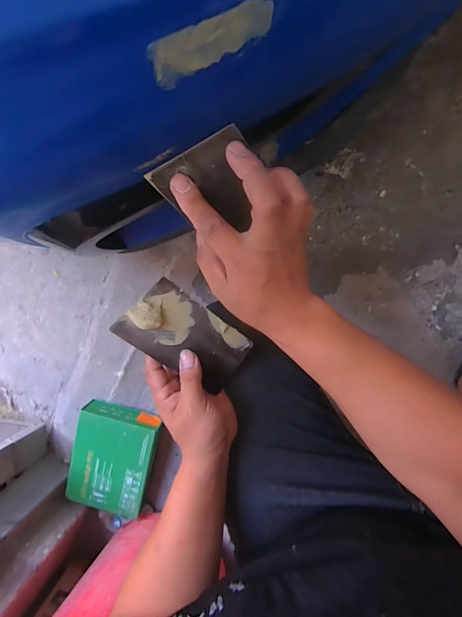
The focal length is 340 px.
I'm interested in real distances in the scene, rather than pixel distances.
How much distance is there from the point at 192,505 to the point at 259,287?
9.43 inches

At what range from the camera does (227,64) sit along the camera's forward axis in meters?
0.20

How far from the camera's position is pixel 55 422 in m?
0.82

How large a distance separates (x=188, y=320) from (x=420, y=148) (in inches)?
21.84

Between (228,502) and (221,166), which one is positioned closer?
(221,166)

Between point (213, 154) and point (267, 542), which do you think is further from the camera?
point (267, 542)

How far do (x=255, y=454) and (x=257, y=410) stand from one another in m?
0.05

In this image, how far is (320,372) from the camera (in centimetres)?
29.5

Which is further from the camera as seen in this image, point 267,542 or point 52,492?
point 52,492

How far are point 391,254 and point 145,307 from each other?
513 millimetres

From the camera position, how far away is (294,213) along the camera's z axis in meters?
0.26

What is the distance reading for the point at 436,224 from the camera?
640 millimetres

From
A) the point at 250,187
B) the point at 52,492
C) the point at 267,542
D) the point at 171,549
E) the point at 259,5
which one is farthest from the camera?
the point at 52,492

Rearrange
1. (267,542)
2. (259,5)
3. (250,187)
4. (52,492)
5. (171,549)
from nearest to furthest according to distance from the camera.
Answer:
(259,5) → (250,187) → (171,549) → (267,542) → (52,492)

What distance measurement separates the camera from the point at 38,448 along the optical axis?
31.14 inches

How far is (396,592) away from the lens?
0.21 m

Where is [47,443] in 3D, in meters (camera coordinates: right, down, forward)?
(-0.445, 0.327, 0.828)

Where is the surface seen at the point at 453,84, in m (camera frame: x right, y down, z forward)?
(0.391, -0.392, 0.598)

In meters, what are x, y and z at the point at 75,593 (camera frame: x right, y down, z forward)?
(-0.272, 0.499, 0.597)

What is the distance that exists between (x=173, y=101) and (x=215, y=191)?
0.08 meters

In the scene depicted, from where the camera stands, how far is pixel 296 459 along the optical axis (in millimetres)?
383

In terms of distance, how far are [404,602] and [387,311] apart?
532 millimetres

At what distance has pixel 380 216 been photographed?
64.8 cm
